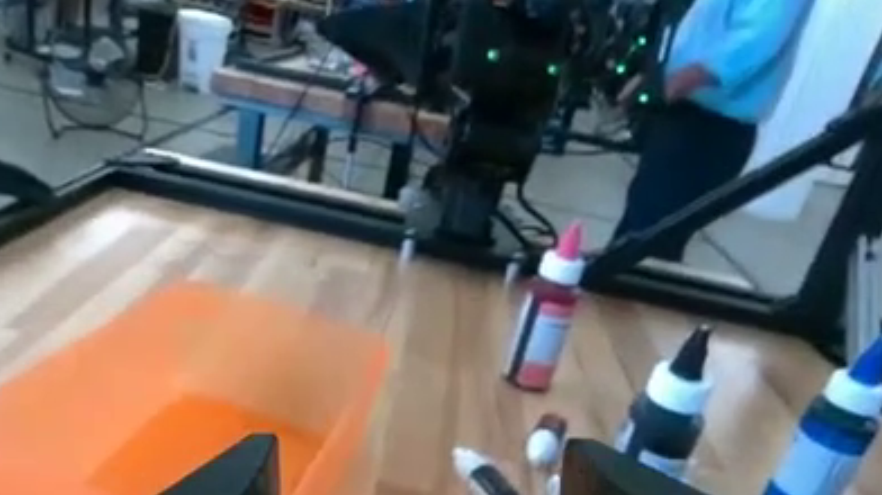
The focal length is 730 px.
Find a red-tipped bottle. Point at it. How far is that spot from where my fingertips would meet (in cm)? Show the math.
Where the fingertips would meet: at (435, 476), depth ≈ 11.0 cm
Red-tipped bottle: at (550, 307), depth ≈ 49.1 cm
Forward = object depth - fingertip depth = 49.1 - 11.0 = 38.1 cm
Right of the fingertips ≈ 11.3 cm
Down from the fingertips ≈ -4.7 cm
Distance = √(forward² + right² + down²) = √(38.1² + 11.3² + (-4.7)²) = 40.0 cm
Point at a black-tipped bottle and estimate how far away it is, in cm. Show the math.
Pixel: (660, 435)
Edge pixels: (646, 386), (703, 406)
Size in the image = √((703 - 646)² + (406 - 386)²) = 60 px
Physical size ≈ 2.7 cm
Distance = focal length · physical size / size in the image = 730 · 2.7 / 60 = 32.9 cm
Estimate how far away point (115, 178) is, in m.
0.745
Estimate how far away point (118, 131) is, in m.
3.779
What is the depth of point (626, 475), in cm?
9.2
